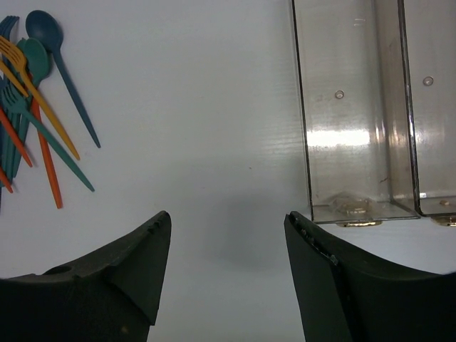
1. Along the approach direction, how far is the blue spoon located at 41,26 past the fingertips? Answer in inches.
10.4
2. Which way is the blue spoon located at 41,26 from the gripper, left or right?
left
